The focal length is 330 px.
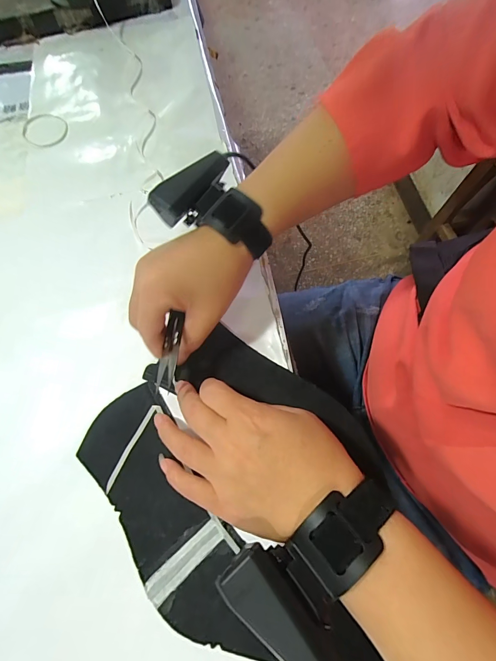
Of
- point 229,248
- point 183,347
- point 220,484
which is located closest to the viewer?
point 220,484

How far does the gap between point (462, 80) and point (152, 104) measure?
1.174 feet

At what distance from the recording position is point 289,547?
0.648 feet

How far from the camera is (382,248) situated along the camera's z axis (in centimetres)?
112.4

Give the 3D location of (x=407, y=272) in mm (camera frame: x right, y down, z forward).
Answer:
(537, -200, 1100)

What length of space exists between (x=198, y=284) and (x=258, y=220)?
0.07 meters

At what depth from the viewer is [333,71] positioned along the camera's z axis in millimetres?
1163

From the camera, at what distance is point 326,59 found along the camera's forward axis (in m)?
1.15

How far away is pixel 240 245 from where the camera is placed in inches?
9.78

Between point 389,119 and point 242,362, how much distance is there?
0.729 ft

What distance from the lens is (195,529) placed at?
0.25 meters

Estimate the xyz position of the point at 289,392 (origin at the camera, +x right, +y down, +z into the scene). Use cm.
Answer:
(3.5, 5.1, 28.3)

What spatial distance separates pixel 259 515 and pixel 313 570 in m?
0.04

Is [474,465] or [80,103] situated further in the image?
[80,103]

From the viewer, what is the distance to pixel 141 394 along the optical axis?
0.29 metres

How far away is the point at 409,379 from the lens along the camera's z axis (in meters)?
0.32

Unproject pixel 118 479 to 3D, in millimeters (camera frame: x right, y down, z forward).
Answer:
(-100, 114, 266)

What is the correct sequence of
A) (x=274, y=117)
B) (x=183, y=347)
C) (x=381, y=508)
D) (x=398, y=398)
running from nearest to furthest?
(x=381, y=508) → (x=183, y=347) → (x=398, y=398) → (x=274, y=117)

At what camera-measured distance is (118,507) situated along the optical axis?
26.0cm

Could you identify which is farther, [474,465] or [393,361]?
[393,361]

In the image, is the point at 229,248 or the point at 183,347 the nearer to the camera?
the point at 229,248

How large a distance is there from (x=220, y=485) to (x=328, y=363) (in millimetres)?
240

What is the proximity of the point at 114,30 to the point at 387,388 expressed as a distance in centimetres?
60.0
